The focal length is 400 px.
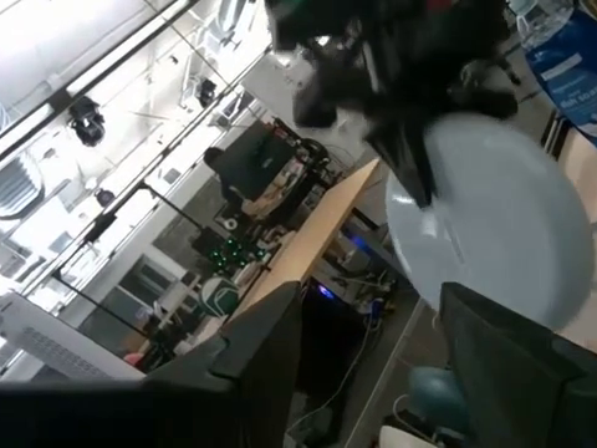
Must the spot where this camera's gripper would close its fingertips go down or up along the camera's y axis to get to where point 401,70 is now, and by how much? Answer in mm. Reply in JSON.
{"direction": "up", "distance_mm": 132}

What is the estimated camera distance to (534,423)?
6.1cm

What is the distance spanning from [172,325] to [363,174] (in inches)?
67.73

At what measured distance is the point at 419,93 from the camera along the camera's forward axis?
0.296m

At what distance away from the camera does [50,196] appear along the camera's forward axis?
4.322 meters

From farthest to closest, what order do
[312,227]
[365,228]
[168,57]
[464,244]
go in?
[168,57], [365,228], [312,227], [464,244]

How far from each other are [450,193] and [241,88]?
5274 millimetres

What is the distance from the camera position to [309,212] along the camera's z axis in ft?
10.309

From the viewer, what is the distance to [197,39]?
4.894 metres

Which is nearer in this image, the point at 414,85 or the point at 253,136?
the point at 414,85

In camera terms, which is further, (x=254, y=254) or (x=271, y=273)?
(x=254, y=254)

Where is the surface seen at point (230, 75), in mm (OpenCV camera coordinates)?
(-837, -1860, 5140)

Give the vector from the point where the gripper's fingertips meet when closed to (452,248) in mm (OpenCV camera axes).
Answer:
(96, -2, 188)

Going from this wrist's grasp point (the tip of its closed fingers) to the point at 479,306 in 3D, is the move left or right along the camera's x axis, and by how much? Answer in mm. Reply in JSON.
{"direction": "right", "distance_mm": 19}

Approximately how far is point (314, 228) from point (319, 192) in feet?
3.032

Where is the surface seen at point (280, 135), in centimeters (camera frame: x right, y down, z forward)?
(-13.4, -69.2, 316.9)

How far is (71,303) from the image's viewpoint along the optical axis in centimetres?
324.2

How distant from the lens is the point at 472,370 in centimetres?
8.3

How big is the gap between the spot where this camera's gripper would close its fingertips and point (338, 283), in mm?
3459

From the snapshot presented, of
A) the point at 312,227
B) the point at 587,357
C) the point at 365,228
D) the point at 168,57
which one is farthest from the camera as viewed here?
the point at 168,57

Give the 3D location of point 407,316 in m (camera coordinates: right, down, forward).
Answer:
(0.671, 0.570, 2.425)

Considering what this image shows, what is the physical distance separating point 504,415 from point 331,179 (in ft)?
10.350

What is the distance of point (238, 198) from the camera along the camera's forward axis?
3221mm

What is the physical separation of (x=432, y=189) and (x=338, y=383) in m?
2.353

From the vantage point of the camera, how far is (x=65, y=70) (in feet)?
11.188

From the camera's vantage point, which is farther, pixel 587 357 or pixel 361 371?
pixel 361 371

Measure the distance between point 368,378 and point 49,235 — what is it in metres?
3.578
